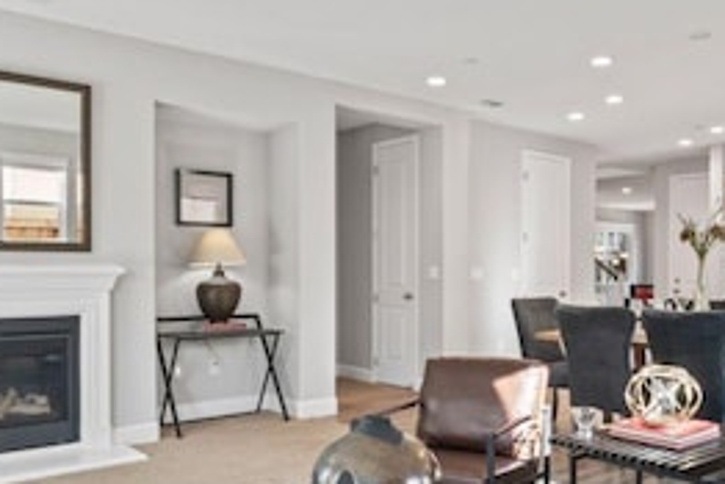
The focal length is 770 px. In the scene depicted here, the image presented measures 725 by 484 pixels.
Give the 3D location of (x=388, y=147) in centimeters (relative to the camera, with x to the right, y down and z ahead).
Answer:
(31, -90, 763)

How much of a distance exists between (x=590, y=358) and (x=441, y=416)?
99 centimetres

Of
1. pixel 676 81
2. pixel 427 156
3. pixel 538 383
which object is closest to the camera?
pixel 538 383

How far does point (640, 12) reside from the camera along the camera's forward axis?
4.37 meters

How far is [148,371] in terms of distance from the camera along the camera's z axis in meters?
5.37

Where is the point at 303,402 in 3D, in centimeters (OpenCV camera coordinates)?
(-42, 126, 602)

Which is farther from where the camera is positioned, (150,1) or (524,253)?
(524,253)

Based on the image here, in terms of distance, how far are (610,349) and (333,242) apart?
2.91m

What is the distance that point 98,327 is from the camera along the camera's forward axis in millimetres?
5058

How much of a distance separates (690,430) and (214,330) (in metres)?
3.79

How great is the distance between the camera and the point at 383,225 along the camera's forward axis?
7.65 m

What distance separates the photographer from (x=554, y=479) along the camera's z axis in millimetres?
4029

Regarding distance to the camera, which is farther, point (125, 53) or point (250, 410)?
point (250, 410)

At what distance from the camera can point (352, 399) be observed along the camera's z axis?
22.1 feet

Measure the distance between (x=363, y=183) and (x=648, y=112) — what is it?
2.88 meters

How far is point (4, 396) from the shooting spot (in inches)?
192

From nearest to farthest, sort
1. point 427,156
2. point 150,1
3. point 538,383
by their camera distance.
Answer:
point 538,383 < point 150,1 < point 427,156

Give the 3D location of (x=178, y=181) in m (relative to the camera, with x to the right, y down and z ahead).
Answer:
(-1.33, -0.43, 6.08)

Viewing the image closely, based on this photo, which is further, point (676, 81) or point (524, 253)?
point (524, 253)

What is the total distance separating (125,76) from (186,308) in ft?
5.75

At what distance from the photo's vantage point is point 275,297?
21.0ft

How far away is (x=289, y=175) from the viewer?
6192 mm

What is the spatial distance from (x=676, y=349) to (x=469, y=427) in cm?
115
